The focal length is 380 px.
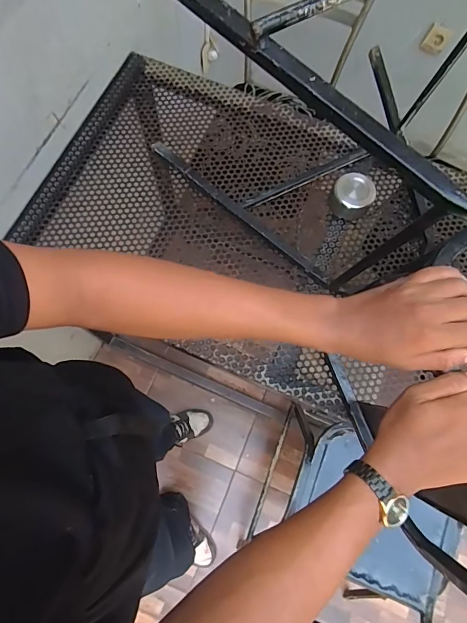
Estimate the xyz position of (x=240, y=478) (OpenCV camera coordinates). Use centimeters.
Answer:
(2.6, 58.2, 132.5)

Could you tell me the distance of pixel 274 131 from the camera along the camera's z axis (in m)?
0.856

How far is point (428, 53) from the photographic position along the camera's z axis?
4.805 ft

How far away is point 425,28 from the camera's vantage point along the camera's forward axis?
4.554 feet

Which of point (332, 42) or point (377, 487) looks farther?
point (332, 42)

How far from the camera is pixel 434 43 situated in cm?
142.7

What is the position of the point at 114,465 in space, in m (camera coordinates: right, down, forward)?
(-0.130, 0.168, 0.418)

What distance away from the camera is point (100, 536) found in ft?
1.238

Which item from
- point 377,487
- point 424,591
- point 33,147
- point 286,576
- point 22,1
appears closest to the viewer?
point 286,576

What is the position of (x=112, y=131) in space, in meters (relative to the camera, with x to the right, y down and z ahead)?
(-0.263, -0.390, 0.825)

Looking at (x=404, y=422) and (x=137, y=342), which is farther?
(x=137, y=342)

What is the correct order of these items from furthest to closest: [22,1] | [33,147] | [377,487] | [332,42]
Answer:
[332,42] → [33,147] → [22,1] → [377,487]

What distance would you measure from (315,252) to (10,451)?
0.637 m

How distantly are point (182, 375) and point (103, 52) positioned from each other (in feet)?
3.238

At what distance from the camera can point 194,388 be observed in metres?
1.392

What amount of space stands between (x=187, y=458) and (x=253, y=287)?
1.143 meters

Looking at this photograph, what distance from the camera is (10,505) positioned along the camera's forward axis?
243 millimetres

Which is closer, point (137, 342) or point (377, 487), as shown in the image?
point (377, 487)

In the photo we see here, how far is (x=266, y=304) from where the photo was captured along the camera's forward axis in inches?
13.89

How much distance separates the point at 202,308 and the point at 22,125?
0.588 m

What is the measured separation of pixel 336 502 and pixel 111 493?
23.7 cm

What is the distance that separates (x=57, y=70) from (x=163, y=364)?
0.954m

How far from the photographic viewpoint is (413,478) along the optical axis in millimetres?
346
